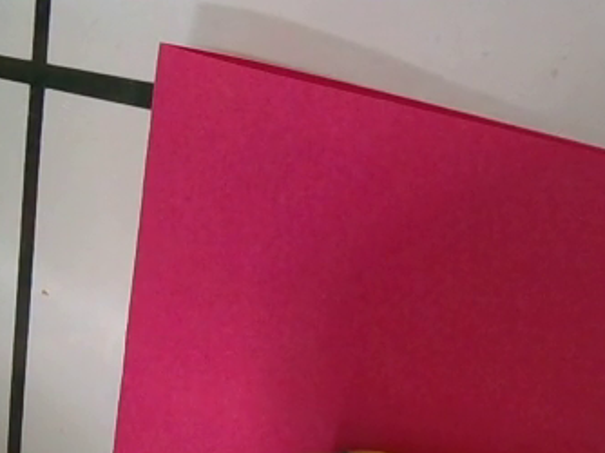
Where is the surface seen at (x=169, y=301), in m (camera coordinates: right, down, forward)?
(-0.020, 0.011, 0.108)

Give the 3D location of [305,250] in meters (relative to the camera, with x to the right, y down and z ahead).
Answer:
(0.000, 0.003, 0.092)

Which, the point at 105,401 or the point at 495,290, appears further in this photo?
the point at 105,401

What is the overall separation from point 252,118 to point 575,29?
0.136 ft

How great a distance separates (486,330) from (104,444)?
7.3 cm

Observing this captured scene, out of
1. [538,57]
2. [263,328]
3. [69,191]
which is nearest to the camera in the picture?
[538,57]

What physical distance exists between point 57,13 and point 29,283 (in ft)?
0.154

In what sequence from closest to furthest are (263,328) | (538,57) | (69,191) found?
(538,57) < (263,328) < (69,191)

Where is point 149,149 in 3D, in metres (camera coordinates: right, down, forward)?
(-0.023, -0.011, 0.107)

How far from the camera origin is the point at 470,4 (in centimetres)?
8.0

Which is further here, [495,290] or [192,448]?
[192,448]

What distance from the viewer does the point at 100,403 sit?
4.77 inches

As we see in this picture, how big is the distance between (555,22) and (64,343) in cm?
9.4

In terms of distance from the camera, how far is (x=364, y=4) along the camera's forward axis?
0.285 feet

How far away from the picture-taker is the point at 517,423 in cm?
7.9

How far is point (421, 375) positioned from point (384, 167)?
0.025 m

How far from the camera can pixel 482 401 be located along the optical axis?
8.1 cm

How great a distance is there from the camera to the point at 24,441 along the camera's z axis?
0.440 feet

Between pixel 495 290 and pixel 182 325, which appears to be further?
pixel 182 325

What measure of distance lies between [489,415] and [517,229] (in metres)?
0.022

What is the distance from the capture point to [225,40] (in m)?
0.099

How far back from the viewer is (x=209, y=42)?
10.1 cm

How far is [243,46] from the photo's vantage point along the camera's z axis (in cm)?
9.8
